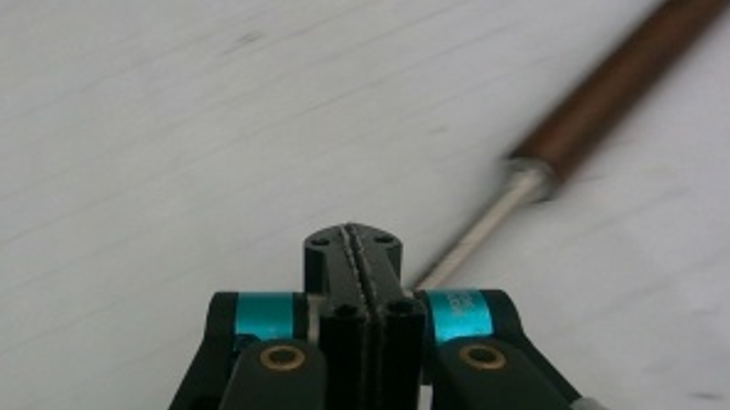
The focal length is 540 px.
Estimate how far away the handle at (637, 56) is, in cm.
15.4
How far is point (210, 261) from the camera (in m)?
0.151
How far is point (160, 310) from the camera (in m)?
0.145
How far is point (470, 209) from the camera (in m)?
0.142
